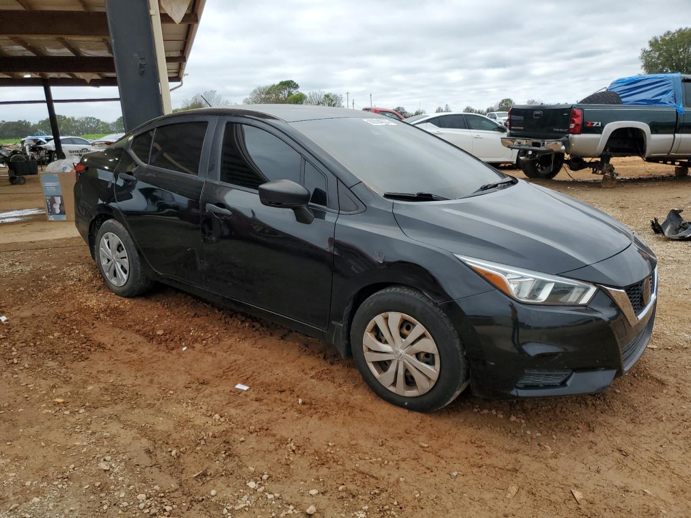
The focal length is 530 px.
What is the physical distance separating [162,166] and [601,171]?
9520 mm

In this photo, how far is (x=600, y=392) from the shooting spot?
102 inches

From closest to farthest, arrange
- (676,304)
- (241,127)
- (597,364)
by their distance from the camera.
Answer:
(597,364) → (241,127) → (676,304)

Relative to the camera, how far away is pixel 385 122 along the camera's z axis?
13.1 ft

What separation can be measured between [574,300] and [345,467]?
1.33 metres

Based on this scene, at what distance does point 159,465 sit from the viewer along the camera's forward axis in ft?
8.15

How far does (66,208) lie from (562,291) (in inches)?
300

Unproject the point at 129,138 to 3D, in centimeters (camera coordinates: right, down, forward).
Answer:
(-182, -102, 445)

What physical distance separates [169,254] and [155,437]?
62.9 inches

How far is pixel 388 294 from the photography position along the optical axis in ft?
9.09

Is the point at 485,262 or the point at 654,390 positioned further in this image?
the point at 654,390

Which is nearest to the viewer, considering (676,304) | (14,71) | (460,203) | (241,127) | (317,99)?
(460,203)

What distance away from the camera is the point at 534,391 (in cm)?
256

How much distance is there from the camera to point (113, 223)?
4.41 meters

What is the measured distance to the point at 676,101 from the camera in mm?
10234

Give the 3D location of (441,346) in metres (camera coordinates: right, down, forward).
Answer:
(0.48, 0.44, 2.62)

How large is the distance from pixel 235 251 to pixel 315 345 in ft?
2.88

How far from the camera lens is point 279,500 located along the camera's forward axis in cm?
227

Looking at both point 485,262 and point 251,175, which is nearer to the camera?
point 485,262

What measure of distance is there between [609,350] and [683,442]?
0.64 meters

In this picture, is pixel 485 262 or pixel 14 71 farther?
pixel 14 71

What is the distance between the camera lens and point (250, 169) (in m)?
3.44

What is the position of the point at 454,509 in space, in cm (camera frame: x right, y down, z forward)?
(46, 106, 222)
